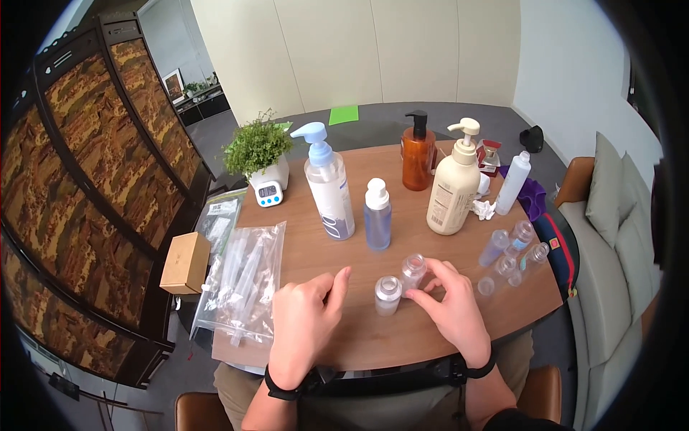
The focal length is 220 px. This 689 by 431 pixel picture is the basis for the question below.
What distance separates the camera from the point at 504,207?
15.49 inches

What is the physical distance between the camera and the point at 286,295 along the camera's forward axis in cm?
24.3

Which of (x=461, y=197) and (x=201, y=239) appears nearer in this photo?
(x=461, y=197)

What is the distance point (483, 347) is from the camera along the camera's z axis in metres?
0.208

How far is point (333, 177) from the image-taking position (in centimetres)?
35.5

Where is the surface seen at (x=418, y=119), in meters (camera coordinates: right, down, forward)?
(0.173, -0.191, 0.390)

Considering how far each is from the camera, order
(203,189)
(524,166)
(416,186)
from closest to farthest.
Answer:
(524,166) < (416,186) < (203,189)

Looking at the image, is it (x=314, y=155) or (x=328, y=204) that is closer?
(x=314, y=155)

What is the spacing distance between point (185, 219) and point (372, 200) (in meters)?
1.472

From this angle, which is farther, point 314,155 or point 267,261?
point 267,261

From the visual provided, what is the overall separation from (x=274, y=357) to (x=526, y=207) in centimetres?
64.0

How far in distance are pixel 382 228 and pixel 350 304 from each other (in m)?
0.150

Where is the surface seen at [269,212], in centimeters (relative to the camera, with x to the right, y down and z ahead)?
(-15.9, -0.5, 54.2)

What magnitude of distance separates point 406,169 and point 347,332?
1.214 ft

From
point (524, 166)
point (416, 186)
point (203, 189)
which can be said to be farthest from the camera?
point (203, 189)

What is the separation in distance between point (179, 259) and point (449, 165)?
2.072ft

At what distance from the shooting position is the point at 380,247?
41.7 cm

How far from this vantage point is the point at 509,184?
356 mm

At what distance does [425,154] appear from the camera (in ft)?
1.448

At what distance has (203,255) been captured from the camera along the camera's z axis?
1.629 feet

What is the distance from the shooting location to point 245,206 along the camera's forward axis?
0.573 m

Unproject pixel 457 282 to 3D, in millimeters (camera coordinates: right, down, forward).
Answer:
(168, 91, 252)

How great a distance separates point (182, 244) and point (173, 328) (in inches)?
39.07
